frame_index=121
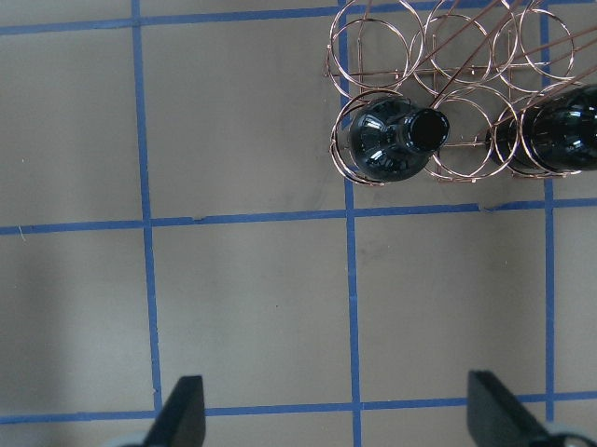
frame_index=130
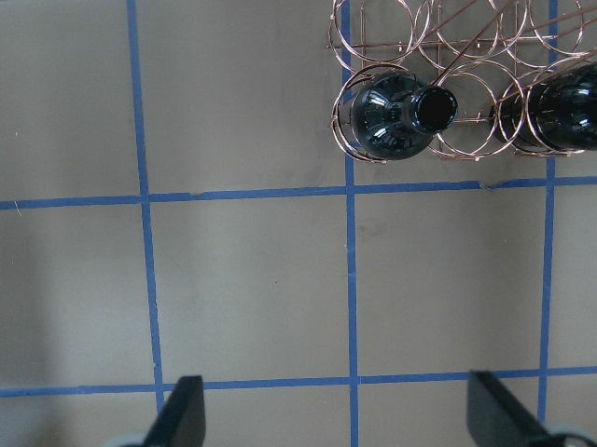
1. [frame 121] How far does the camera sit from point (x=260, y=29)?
512 mm.
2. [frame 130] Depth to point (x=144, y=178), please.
517 mm.
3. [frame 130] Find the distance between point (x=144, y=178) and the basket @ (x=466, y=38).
409 mm.
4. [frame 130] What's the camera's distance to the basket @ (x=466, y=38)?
496 mm.
